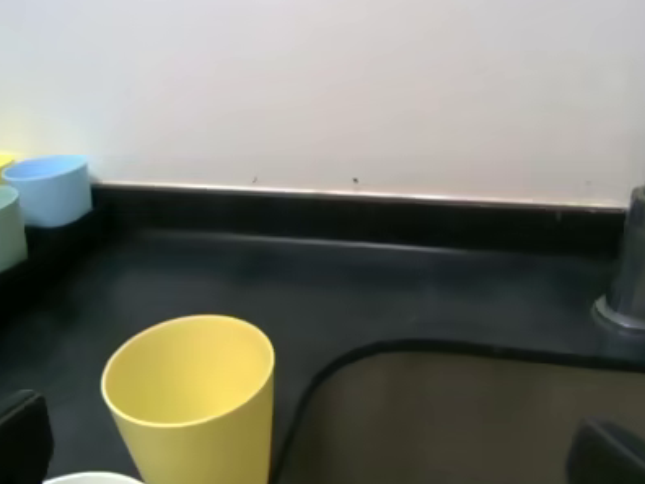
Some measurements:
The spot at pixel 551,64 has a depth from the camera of 43.8 cm.
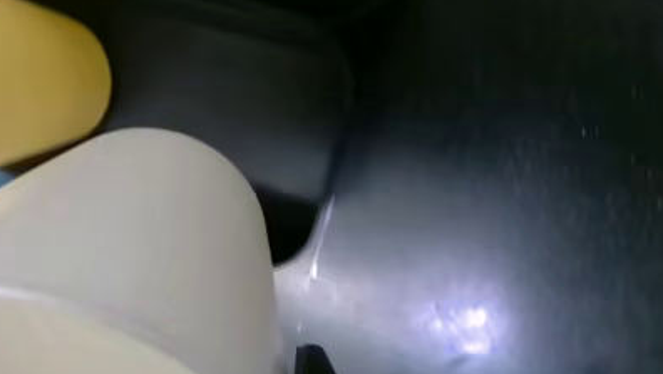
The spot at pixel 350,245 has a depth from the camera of 22.1 cm.
